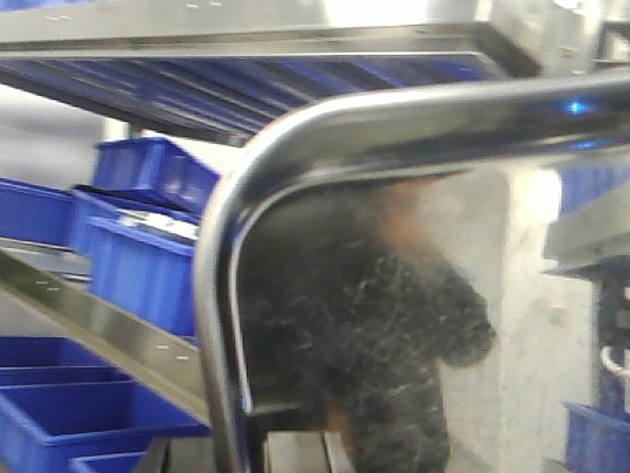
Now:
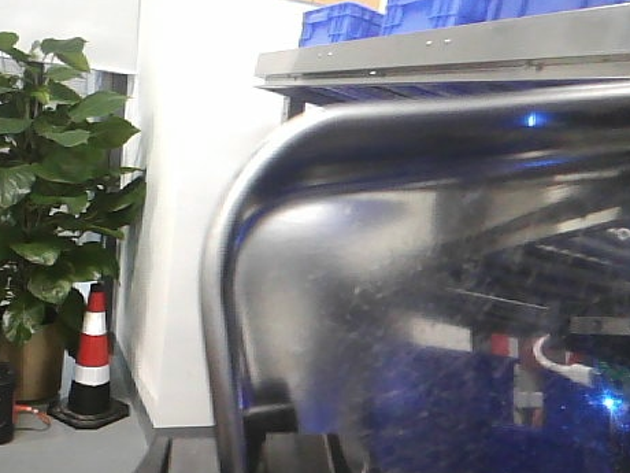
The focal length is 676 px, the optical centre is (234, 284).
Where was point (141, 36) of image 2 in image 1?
out of view
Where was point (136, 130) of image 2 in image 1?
out of view
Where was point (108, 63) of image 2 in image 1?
out of view
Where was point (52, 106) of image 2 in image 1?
out of view
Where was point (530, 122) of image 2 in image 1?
moved
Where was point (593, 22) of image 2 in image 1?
[195, 4]
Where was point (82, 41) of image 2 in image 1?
out of view
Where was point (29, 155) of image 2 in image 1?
out of view
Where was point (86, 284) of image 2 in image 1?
out of view
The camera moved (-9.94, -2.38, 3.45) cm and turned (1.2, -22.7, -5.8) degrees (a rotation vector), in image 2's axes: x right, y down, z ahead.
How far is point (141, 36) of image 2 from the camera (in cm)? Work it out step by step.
In image 1: out of view, so can't triangulate
Estimated depth ≈ 248.3 cm
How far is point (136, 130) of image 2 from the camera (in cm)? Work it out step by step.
In image 1: out of view, so can't triangulate
Estimated depth ≈ 245.8 cm
